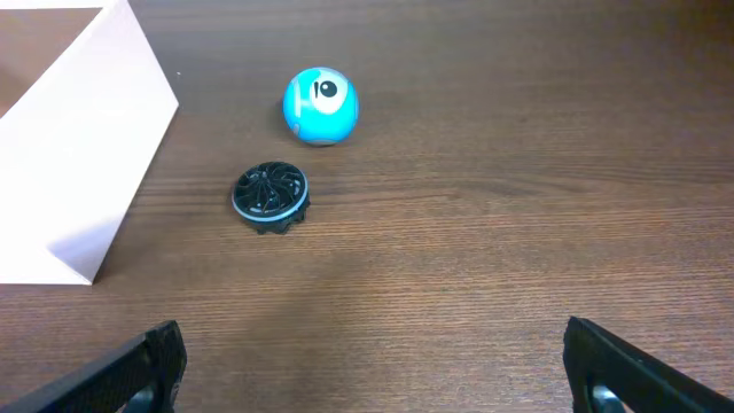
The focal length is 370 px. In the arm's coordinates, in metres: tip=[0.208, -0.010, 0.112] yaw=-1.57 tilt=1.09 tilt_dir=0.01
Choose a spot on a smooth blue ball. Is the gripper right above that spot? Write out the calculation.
Smooth blue ball: at (319, 99)
Going straight down, the gripper lands: below the picture
Error right in the picture ≈ -0.035 m
Error up in the picture ≈ 0.197 m
Picture right, in the arm's axes = (cos(yaw), sin(yaw)) = (cos(-1.57), sin(-1.57)) = (0.001, -1.000)
Picture up, in the arm's axes = (-sin(yaw), cos(yaw)) = (1.000, 0.001)
Move = error right × picture right + error up × picture up = -0.035 × (0.001, -1.000) + 0.197 × (1.000, 0.001) = (0.197, 0.035) m
Target = tip + move = (0.208, -0.010) + (0.197, 0.035) = (0.405, 0.025) m
Distance to move = √(0.197² + 0.035²) = 0.200 m
Lined up (within 0.02 m)? 0.200 ≥ 0.02, so no
